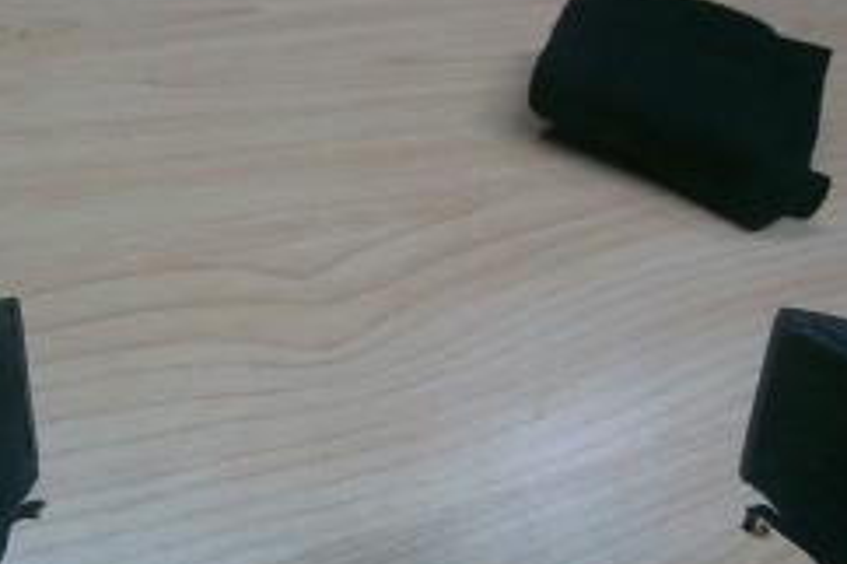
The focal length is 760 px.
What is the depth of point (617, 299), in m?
0.202
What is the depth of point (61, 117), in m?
0.246
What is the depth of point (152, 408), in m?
0.165
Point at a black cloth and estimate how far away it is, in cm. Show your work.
Position in the image: (677, 89)
Edges: (553, 29), (810, 149)
Span in the image = sqrt((810 - 553)^2 + (149 - 29)^2) = 284 px
Real span: about 8.8 cm
Depth = focal length * real span / span in the image = 760 * 8.8 / 284 = 23.5 cm
